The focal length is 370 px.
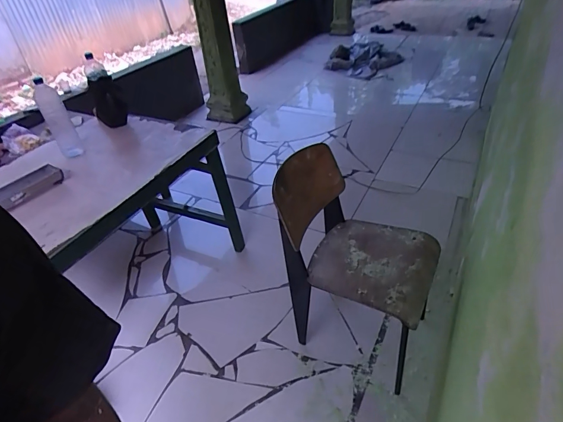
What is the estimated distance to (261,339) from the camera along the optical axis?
1.65 m

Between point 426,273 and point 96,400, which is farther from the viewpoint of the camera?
point 426,273

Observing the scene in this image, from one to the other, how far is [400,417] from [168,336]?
1028 mm

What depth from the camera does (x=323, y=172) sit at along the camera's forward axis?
1386 mm

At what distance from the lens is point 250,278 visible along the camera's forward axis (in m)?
2.15

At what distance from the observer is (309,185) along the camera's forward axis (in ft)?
4.42

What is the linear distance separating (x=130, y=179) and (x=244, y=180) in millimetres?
1385

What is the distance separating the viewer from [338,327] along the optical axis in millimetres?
1641

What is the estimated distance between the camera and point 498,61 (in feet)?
7.14

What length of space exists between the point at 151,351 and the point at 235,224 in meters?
0.75

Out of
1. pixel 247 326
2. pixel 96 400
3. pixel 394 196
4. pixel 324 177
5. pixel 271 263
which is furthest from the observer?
pixel 394 196

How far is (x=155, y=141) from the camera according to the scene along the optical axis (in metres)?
1.56

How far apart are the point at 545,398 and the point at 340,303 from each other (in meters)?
1.46

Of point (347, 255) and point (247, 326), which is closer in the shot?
point (347, 255)

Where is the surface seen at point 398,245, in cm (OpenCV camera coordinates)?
(44.3, 13.2, 138.2)

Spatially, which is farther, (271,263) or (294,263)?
(271,263)

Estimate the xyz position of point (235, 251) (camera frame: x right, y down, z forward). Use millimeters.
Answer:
(-275, 239, 2176)

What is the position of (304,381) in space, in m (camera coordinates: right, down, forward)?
(0.094, 0.692, 1.480)

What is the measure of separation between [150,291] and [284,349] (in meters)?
0.82

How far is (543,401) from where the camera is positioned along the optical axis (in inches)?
10.90

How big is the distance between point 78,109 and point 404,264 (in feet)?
7.38

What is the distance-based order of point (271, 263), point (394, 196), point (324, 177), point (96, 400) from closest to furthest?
point (96, 400) → point (324, 177) → point (271, 263) → point (394, 196)

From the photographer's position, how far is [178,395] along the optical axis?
58.02 inches
